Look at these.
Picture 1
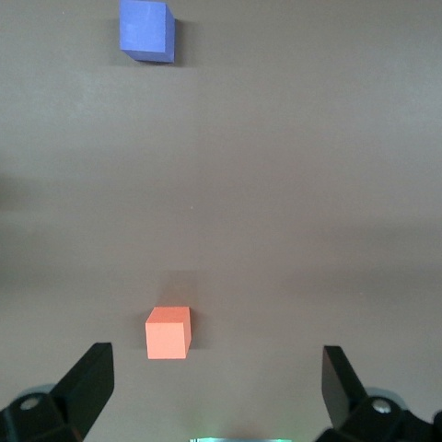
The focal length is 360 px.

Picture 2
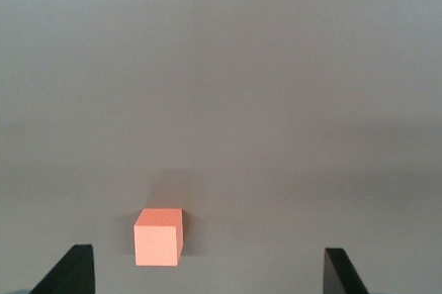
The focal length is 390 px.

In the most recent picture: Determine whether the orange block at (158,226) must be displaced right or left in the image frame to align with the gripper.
right

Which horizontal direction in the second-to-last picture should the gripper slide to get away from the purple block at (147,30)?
right

